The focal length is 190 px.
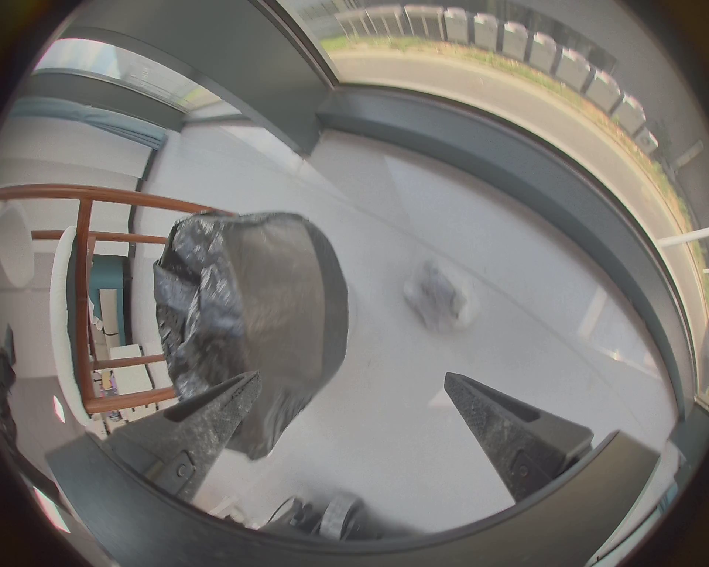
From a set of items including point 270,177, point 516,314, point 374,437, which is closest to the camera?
point 516,314

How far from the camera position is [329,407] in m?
0.356

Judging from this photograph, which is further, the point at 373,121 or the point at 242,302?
the point at 373,121

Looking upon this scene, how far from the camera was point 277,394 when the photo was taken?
118 mm

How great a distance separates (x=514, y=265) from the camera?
0.232 metres

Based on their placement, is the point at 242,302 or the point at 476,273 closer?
the point at 242,302

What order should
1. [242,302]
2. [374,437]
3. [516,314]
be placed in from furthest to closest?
[374,437]
[516,314]
[242,302]

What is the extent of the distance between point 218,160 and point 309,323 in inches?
29.77

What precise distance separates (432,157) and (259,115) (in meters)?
0.299

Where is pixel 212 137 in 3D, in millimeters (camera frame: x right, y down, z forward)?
(-591, -614, 570)

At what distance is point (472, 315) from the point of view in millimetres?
258

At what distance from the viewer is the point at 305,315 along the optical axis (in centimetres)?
13.6

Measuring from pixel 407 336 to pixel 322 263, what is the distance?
20.8 cm

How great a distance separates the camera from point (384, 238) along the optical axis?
0.311 metres

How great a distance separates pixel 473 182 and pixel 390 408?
1.337 ft

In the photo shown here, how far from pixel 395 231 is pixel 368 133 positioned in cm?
19.6

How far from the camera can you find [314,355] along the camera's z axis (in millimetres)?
142

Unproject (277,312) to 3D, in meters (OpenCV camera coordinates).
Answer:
(-0.050, 0.019, 0.120)

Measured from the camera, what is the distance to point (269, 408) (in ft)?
0.373

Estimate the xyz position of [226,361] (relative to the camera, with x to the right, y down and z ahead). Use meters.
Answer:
(-0.078, 0.049, 0.100)

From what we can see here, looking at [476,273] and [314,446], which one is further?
[314,446]

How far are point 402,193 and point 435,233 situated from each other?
0.286 ft

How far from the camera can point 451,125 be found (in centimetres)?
20.9
